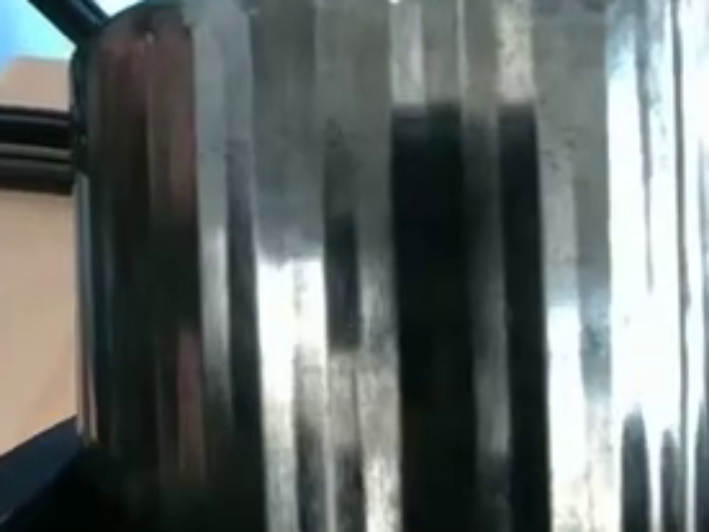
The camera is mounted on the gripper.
distance from pixel column 353, row 456 to pixel column 674, row 517 (centimetres): 3
pixel column 476, row 523 distance from viewpoint (centimetres): 6
pixel column 386, row 165 depth estimate (centimetres): 6
pixel column 353, row 456 distance from lens (centimetres): 6
depth of pixel column 674, row 517 (centimetres): 7
